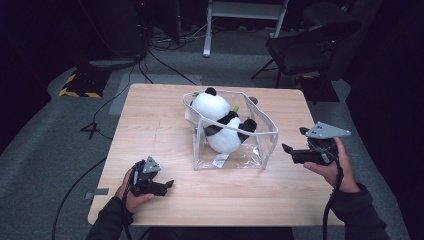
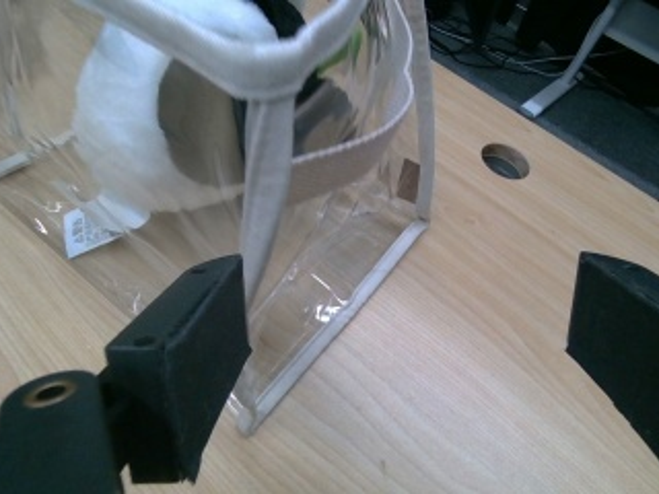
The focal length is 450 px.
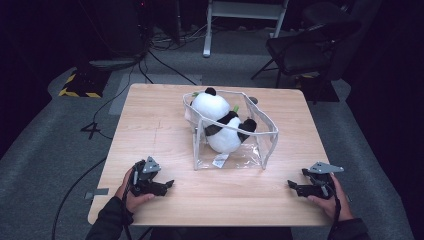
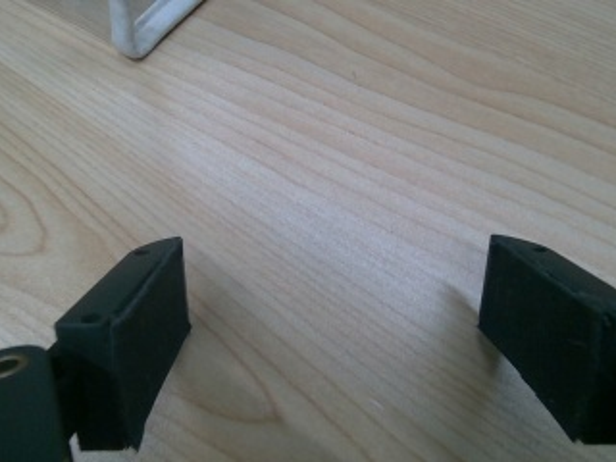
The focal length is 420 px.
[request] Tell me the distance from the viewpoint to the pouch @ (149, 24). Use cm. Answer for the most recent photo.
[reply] 14.4 cm.
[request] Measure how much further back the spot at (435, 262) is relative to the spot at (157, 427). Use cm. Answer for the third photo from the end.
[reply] 26.4 cm.
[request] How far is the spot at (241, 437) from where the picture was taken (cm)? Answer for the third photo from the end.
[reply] 24.1 cm.
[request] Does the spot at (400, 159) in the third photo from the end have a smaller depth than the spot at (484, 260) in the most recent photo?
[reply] No.
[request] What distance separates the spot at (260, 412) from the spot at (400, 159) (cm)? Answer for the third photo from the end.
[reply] 23.4 cm.
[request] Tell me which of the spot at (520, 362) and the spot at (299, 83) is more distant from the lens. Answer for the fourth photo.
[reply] The spot at (299, 83).
